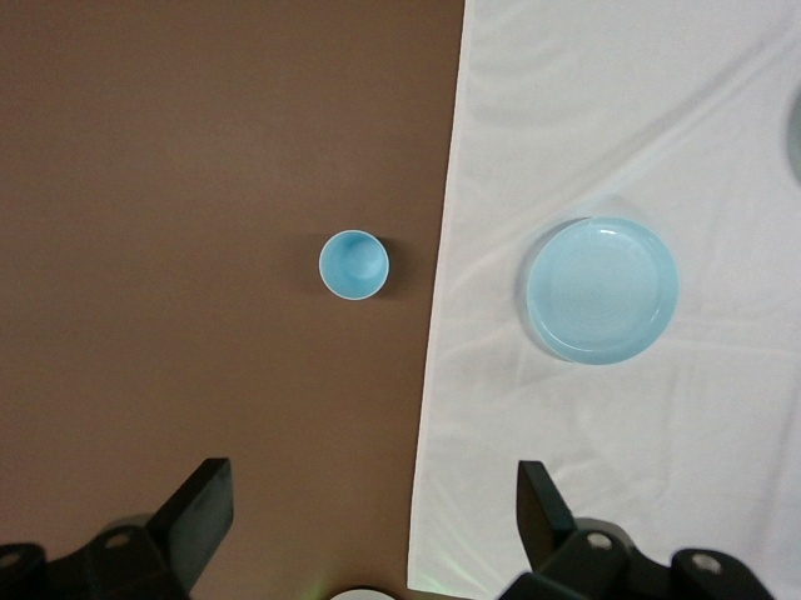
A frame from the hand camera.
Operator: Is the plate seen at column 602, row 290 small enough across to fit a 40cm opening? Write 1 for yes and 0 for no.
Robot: 1
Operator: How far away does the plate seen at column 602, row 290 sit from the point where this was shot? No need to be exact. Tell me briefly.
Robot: The plate seen at column 602, row 290 appears at a camera distance of 60cm.
